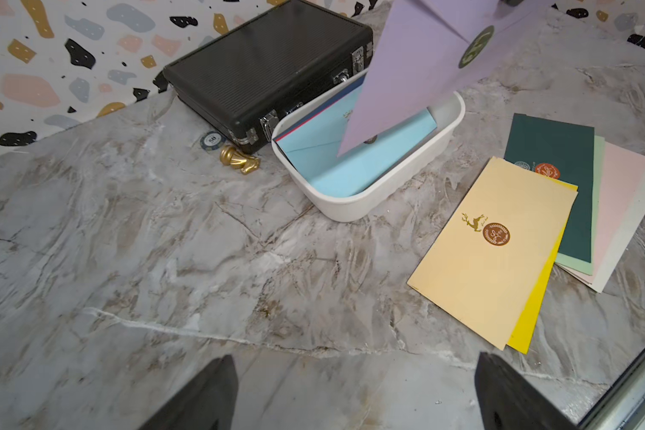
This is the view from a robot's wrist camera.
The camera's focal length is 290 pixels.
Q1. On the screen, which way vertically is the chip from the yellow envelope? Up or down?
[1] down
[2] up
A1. [2] up

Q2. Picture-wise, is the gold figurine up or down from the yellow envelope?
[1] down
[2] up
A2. [2] up

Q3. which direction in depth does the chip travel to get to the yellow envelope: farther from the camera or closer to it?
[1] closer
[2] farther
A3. [1] closer

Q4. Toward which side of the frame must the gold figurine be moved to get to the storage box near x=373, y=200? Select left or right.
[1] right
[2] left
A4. [1] right

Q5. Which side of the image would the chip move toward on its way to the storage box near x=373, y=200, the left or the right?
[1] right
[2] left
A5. [1] right

